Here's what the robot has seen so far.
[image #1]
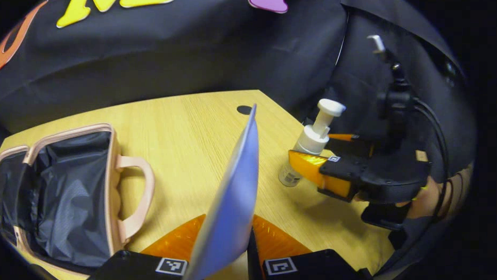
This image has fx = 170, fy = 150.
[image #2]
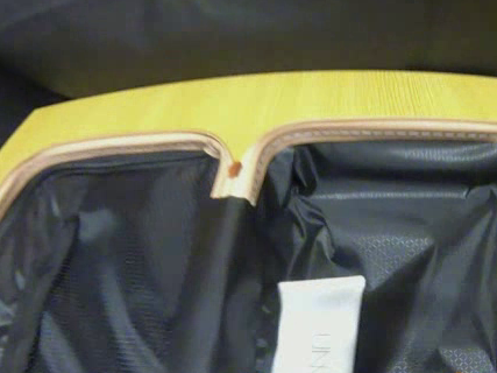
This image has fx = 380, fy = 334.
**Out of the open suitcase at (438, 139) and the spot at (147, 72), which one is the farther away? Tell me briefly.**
The spot at (147, 72), I'd say.

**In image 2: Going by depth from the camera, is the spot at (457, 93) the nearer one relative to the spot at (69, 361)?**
Nope.

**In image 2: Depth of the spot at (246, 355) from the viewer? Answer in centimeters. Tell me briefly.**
About 17 centimeters from the camera.

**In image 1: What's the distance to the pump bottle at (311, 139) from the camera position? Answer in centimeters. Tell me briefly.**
Around 25 centimeters.

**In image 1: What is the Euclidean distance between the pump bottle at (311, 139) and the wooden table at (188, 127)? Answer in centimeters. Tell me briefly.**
28 centimeters or so.

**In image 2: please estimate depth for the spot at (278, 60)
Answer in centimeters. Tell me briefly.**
43 centimeters, roughly.

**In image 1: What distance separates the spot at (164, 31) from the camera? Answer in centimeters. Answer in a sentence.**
It's roughly 31 centimeters from the lens.

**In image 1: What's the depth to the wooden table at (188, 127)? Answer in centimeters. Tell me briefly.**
38 centimeters.

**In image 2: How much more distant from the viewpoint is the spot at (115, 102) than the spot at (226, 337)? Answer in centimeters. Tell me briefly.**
Estimated 32 centimeters.

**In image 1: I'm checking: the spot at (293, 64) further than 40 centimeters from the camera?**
Yep.

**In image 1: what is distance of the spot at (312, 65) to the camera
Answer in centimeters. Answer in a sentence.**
It's 59 centimeters away.

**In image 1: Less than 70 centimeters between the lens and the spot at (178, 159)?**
Yep.

